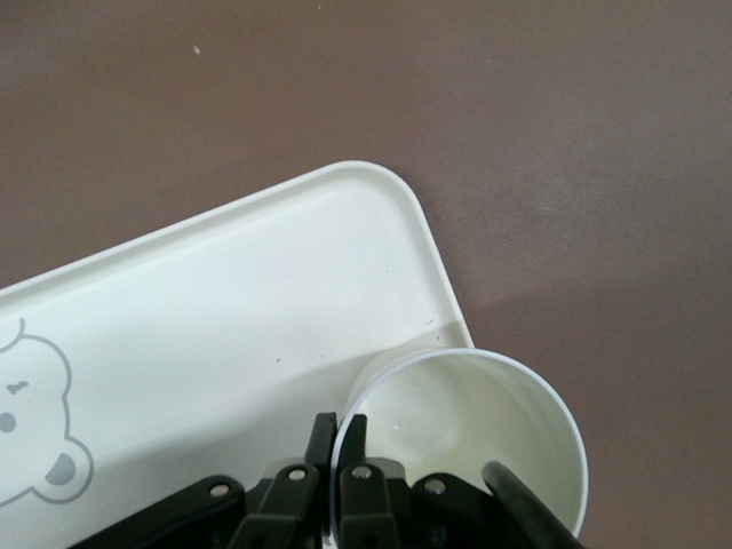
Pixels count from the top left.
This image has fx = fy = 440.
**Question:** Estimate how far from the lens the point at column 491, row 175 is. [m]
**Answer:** around 0.220 metres

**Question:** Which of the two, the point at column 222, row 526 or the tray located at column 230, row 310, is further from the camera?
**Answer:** the tray located at column 230, row 310

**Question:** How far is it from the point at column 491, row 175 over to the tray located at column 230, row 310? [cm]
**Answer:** around 14.4 centimetres

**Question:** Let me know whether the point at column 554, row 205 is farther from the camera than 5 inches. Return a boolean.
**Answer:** true

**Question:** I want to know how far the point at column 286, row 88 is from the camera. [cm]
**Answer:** around 22.0 centimetres

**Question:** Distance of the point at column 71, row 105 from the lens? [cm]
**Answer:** around 21.9 centimetres

